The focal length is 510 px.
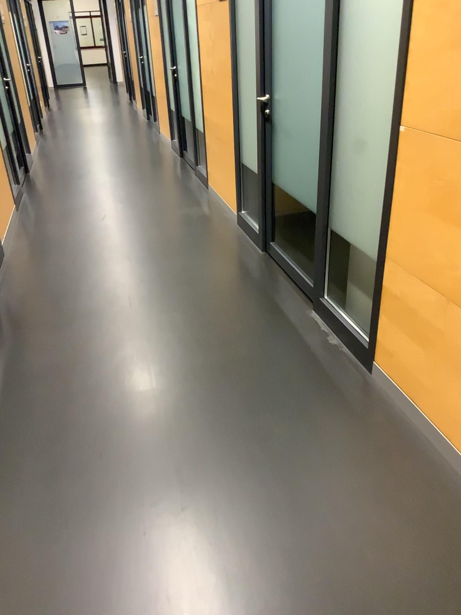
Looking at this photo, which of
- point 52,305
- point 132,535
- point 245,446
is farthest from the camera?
point 52,305

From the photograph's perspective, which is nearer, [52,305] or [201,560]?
[201,560]

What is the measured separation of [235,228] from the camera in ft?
13.2

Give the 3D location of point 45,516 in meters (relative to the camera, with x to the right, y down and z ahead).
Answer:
(-0.61, 0.72, 1.69)

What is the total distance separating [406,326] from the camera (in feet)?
6.44

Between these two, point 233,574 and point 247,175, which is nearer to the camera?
point 233,574

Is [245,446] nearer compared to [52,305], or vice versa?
[245,446]

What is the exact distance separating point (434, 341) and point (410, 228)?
0.41m

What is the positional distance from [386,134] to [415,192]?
0.26m

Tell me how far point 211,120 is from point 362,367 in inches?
113

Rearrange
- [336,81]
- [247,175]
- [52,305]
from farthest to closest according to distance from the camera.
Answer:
[247,175] > [52,305] > [336,81]

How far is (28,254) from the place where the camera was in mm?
3768

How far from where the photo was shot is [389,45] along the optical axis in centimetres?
176

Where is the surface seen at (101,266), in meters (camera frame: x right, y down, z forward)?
(-0.88, -0.23, 3.48)

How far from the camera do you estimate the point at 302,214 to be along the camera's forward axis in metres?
3.86

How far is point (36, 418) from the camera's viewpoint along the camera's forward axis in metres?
2.13

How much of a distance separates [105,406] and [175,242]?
1854mm

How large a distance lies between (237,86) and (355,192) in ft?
5.95

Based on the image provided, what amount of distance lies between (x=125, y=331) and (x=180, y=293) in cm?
49

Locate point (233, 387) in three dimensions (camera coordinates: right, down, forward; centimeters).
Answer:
(2, 38, 227)

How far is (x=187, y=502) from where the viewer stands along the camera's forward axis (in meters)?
1.72

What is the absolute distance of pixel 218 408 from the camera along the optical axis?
215 centimetres

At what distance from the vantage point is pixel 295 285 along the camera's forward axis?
10.1ft
